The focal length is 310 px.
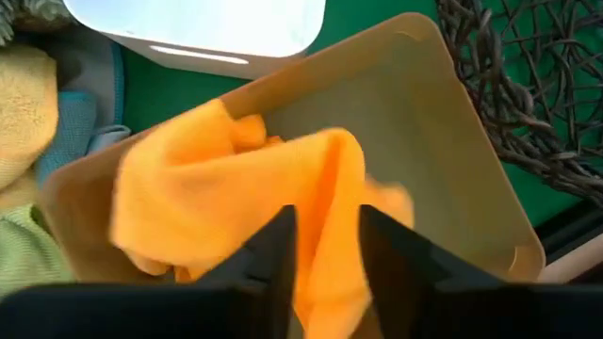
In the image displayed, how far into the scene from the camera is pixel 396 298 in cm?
8.0

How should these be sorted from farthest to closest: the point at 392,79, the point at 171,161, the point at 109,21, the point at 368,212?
1. the point at 392,79
2. the point at 109,21
3. the point at 171,161
4. the point at 368,212

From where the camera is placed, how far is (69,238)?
175 millimetres

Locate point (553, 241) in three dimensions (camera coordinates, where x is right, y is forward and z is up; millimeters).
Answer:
(204, 244, -58)

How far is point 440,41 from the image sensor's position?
0.627 feet

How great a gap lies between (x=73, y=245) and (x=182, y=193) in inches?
4.11

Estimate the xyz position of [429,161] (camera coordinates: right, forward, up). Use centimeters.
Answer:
(10.1, 24.0, 0.6)

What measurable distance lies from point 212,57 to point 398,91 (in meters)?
0.144

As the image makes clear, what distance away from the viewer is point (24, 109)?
0.176 meters

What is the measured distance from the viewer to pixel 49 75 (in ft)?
0.614

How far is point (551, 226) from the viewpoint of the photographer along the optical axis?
249 mm

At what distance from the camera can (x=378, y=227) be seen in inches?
3.43

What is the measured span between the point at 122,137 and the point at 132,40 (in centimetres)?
7.7

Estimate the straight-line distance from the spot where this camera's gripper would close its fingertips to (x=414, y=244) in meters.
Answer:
0.040

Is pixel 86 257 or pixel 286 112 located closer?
pixel 86 257

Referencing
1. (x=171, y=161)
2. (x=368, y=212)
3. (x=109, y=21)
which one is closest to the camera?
(x=368, y=212)

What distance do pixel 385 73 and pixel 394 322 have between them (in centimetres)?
19.8

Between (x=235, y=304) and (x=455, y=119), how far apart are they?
21.3cm

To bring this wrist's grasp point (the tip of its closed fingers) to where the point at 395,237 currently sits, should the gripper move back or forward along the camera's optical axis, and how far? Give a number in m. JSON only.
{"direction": "back", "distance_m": 0.031}

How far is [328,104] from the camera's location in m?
0.240

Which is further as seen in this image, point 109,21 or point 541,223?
point 541,223

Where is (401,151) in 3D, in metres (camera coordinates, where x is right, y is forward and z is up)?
(0.079, 0.240, 0.015)

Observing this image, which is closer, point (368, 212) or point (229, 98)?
point (368, 212)

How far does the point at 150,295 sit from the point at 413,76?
23.3cm

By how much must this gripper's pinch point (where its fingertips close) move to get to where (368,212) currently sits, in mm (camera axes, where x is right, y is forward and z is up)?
(11, -11, 5)

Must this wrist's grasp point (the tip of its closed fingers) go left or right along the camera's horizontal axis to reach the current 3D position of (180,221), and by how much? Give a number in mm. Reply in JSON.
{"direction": "left", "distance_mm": 60}

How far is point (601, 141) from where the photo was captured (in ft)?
0.814
